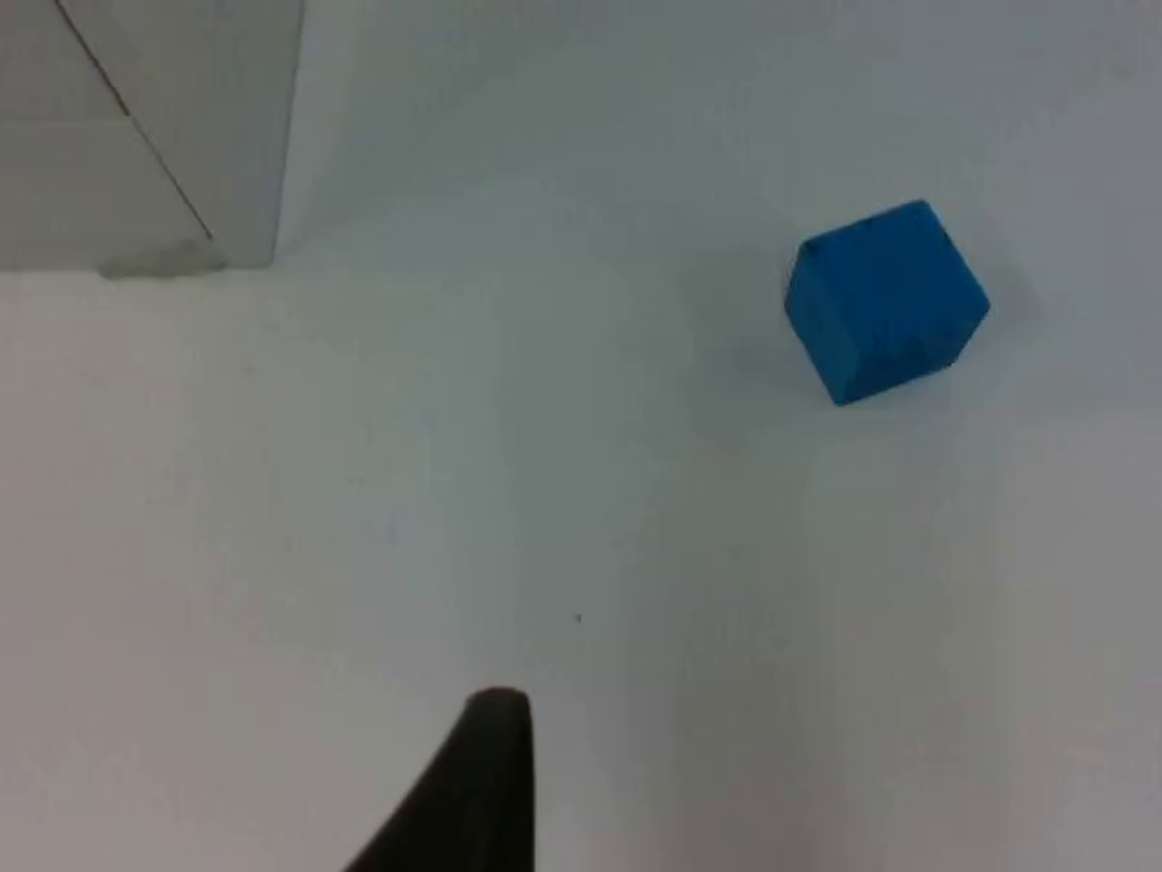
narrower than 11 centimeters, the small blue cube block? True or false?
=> true
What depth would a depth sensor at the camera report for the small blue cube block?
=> 38.8 centimeters
